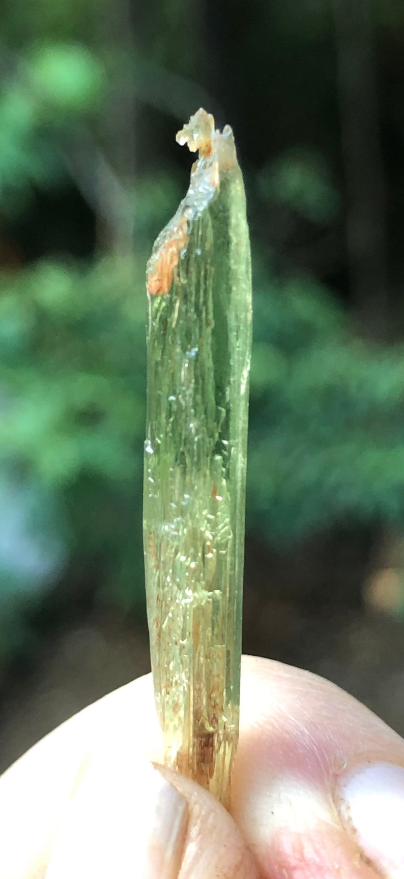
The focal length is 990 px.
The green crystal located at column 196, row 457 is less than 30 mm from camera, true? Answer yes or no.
No.
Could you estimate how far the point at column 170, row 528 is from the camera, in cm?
Somewhere near 7.4 cm.
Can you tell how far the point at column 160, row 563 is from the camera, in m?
Somewhere near 0.075 m.
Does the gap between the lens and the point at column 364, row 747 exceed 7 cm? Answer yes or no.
Yes.
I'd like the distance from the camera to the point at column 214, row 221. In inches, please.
It's roughly 2.7 in from the lens.
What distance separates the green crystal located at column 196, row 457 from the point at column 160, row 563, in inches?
Close to 0.4 in.
